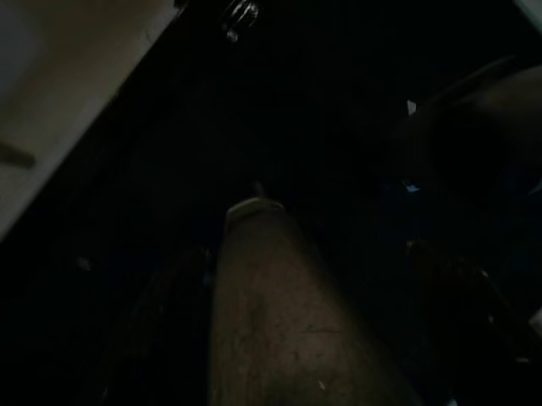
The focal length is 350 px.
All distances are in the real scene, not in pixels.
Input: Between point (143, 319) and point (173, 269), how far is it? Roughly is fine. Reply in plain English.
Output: Best guess: 18 mm.
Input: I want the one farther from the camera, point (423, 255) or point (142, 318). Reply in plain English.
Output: It would be point (423, 255).
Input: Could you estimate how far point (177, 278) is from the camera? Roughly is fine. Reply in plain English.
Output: About 89 mm.
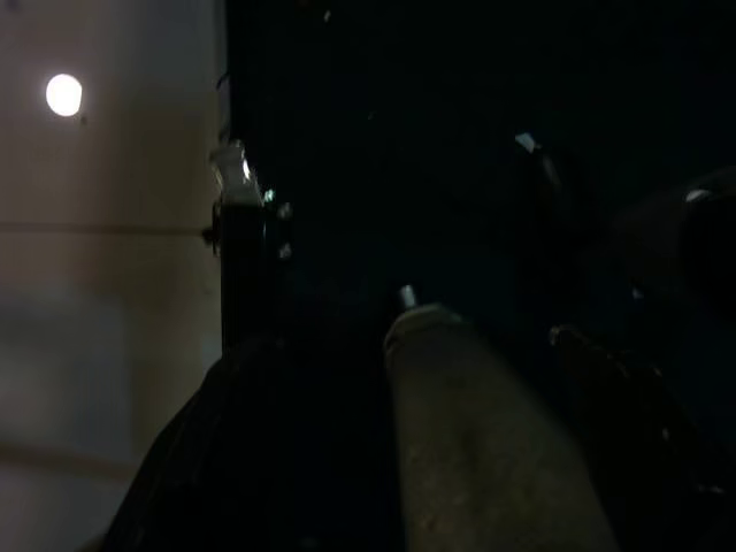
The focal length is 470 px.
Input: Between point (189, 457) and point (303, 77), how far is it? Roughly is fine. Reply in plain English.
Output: Best guess: 606 mm.
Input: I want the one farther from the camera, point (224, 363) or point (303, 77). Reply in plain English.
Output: It would be point (303, 77).
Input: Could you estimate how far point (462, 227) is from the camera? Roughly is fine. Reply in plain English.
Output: About 615 mm.
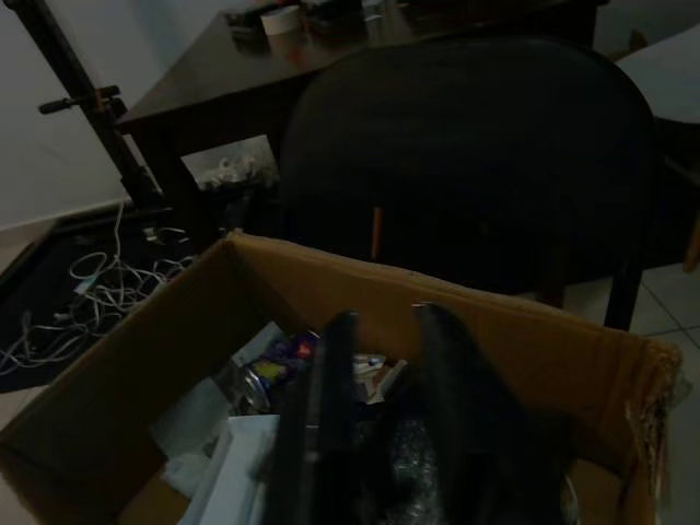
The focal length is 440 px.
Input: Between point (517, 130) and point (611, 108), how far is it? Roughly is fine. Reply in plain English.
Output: Best guess: 86 mm.
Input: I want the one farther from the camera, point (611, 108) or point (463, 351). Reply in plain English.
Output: It would be point (611, 108).
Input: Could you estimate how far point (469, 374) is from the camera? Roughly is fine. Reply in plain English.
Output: About 80 mm.
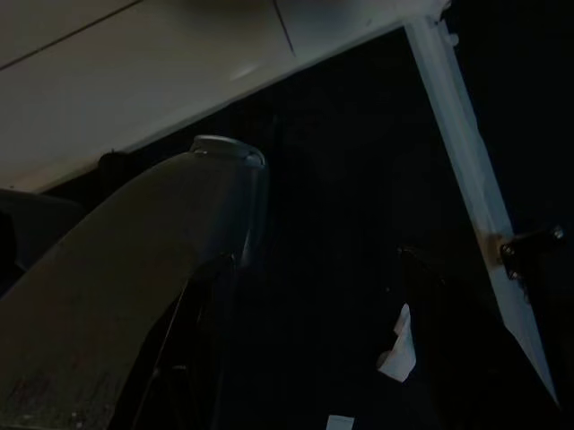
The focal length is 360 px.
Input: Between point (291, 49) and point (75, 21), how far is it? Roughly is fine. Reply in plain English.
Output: Best guess: 400 mm.
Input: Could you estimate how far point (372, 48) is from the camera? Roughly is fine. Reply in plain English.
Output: About 589 mm.
